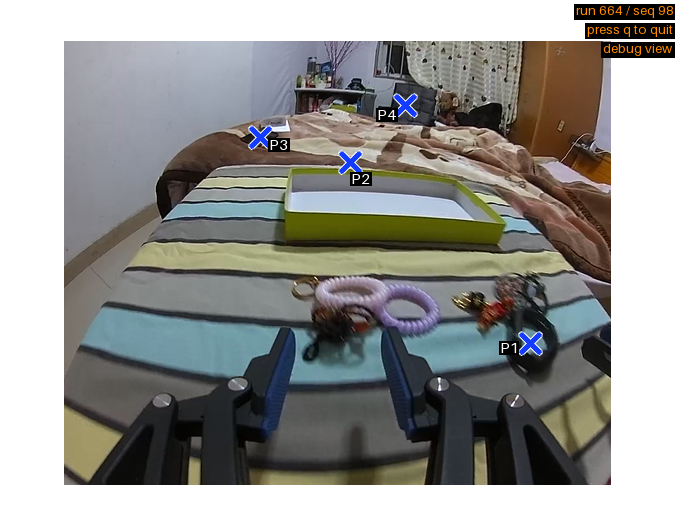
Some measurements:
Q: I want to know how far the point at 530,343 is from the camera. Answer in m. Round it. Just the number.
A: 0.18
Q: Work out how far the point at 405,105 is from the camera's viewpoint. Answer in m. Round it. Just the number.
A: 2.21
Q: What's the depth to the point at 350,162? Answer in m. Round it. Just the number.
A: 0.70
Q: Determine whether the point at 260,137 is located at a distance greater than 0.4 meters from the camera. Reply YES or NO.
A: YES.
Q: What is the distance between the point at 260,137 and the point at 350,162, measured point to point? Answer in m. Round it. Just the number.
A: 0.39
